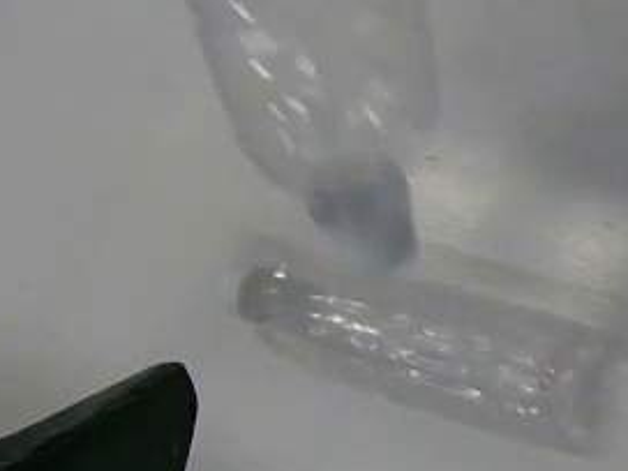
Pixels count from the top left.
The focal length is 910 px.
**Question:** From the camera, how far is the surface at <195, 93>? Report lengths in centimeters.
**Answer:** Its depth is about 60.0cm.

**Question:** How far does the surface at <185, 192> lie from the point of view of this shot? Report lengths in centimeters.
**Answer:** That's 59.4cm.

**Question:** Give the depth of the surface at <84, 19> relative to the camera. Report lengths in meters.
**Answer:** 0.664m from the camera.

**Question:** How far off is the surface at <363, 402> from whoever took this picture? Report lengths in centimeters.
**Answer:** Around 50.4cm.

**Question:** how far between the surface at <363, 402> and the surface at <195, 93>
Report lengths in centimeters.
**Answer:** Estimated: 22.9cm.

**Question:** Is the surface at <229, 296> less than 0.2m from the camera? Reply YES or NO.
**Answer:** NO

